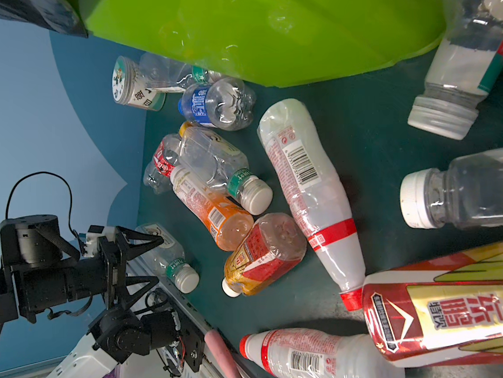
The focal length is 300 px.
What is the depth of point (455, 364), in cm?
19.5
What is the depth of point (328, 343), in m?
0.28
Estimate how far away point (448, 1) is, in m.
0.20
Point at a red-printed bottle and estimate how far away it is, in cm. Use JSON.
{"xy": [312, 186], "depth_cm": 28.3}
